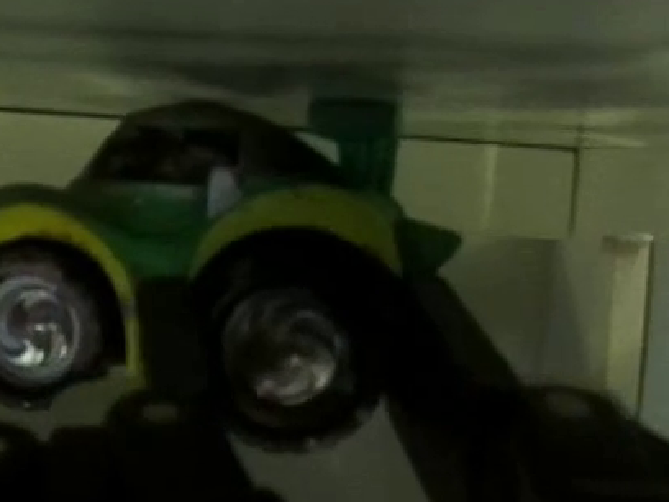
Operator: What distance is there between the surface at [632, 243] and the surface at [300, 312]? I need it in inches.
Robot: Approximately 5.9 in.
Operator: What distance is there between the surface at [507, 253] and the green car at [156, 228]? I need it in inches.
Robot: Approximately 6.1 in.
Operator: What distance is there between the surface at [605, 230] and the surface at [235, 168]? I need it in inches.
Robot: Approximately 5.8 in.
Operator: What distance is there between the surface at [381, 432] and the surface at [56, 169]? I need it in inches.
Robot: Approximately 4.1 in.
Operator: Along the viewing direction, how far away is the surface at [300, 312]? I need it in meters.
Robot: Approximately 0.156 m.
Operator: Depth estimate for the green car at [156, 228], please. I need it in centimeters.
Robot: Somewhere near 16.8 cm.
